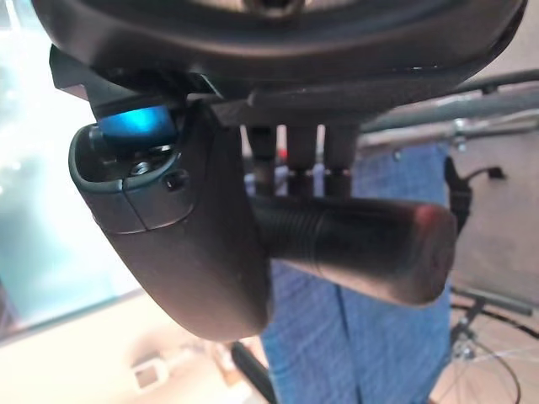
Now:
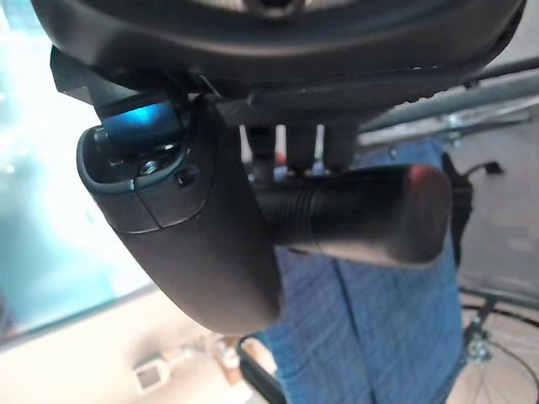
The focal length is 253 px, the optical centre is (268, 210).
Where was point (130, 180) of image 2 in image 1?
[119, 180]
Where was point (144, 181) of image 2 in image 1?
[132, 182]
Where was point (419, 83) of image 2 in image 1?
on the gripper
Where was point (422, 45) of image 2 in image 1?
on the gripper
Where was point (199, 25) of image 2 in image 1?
on the gripper
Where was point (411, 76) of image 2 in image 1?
on the gripper
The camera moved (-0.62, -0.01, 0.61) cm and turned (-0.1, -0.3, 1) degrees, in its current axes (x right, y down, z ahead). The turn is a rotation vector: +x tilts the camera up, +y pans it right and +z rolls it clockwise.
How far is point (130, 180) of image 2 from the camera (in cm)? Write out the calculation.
Match in image 1: (119, 180)
Lens distortion: small
Without the rotation = (119, 180) rotated by (0.1, 0.3, -1) degrees = (120, 182)
Shift in x = 120 - 130 = -10 px
Pixels from centre = 120 - 268 = -148 px
Depth = (focal length * move right - pixels from centre * move ahead) / shift = (253 * (-0.62) - (-148) * 0.61) / (-10) = (-156.86 - (-90.28)) / (-10) = -66.58 / (-10) = 6.7 cm
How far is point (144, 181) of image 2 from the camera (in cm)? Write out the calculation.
Match in image 1: (132, 182)
Lens distortion: small
Without the rotation = (132, 182) rotated by (0.1, 0.3, -1) degrees = (133, 184)
Shift in x = 133 - 144 = -11 px
Pixels from centre = 133 - 268 = -135 px
Depth = (focal length * move right - pixels from centre * move ahead) / shift = (253 * (-0.62) - (-135) * 0.61) / (-11) = (-156.86 - (-82.35)) / (-11) = -74.51 / (-11) = 6.8 cm
